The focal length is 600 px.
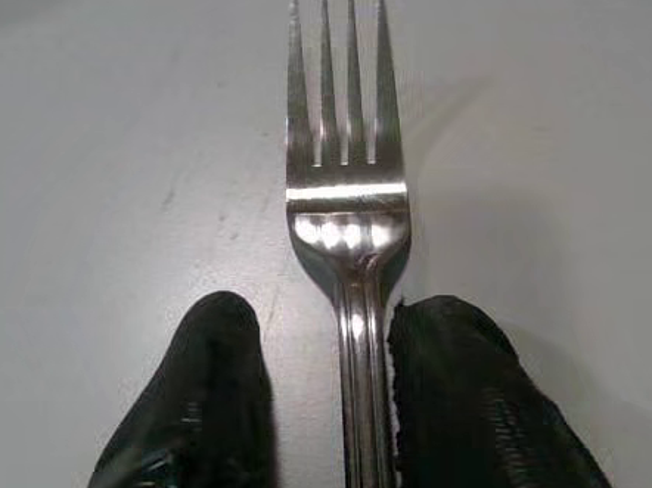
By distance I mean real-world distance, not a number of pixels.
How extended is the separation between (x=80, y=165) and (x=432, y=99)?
0.083 metres

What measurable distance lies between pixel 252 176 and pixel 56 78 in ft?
0.217

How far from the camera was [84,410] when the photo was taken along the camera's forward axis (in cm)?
10.5

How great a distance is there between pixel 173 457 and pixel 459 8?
0.133 m

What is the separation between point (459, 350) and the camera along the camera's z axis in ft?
0.261

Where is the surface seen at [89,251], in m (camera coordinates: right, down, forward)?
(-0.050, 0.002, 0.124)

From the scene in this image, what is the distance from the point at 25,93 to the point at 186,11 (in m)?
0.048

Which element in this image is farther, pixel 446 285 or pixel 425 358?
pixel 446 285

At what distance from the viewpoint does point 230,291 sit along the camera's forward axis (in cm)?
11.7

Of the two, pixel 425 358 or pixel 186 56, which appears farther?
pixel 186 56

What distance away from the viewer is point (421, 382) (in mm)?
80

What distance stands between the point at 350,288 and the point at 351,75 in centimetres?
5.4

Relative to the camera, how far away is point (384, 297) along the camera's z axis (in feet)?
0.373

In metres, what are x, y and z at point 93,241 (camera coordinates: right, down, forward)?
(-0.050, -0.001, 0.126)

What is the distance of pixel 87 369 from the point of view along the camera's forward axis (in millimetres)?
110

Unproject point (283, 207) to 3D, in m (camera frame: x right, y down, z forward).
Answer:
(-0.009, -0.008, 0.127)

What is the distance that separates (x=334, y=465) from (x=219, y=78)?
0.320 feet

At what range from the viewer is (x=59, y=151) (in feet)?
0.460

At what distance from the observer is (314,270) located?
0.117 metres

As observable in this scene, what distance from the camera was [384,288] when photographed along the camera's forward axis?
0.376 feet

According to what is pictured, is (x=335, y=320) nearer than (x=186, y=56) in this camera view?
Yes
